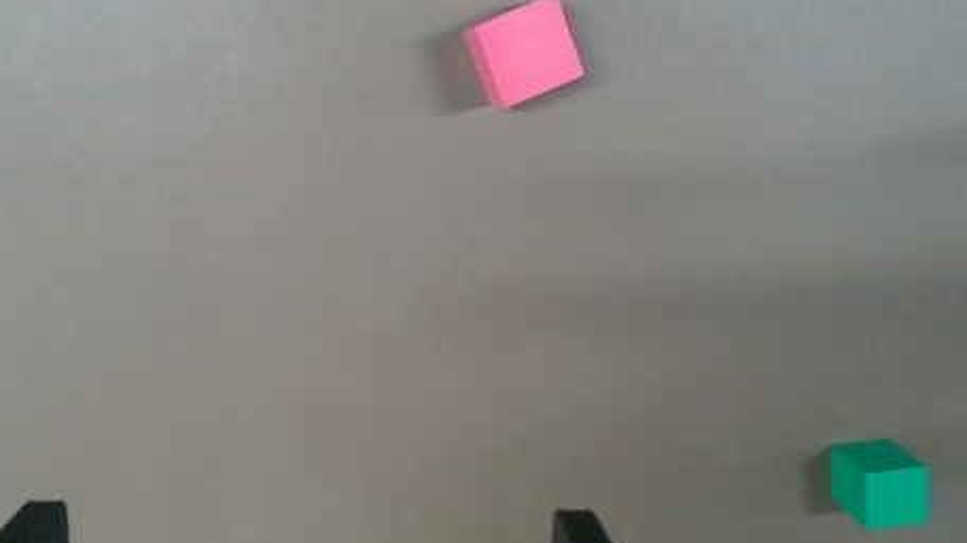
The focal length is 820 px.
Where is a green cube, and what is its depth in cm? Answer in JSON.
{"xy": [881, 484], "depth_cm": 63.8}
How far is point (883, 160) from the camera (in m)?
0.635
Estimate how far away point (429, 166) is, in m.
0.635
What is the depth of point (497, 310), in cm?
65.9
